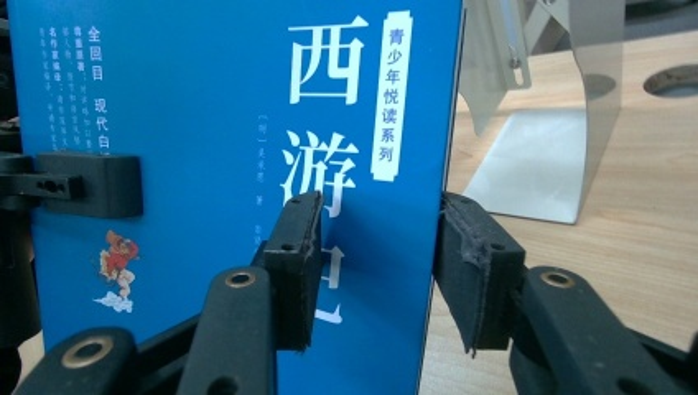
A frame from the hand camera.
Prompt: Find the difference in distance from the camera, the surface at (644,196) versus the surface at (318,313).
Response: 10.6 centimetres.

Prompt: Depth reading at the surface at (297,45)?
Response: 10.0 centimetres.

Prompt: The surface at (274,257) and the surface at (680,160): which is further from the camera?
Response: The surface at (680,160).

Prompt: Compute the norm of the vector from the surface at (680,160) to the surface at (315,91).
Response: 25.7 centimetres.

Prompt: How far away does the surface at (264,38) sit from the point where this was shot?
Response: 10.5 centimetres.

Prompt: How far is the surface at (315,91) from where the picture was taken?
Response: 10.1 centimetres.

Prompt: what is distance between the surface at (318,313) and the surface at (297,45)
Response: 8.1 centimetres.

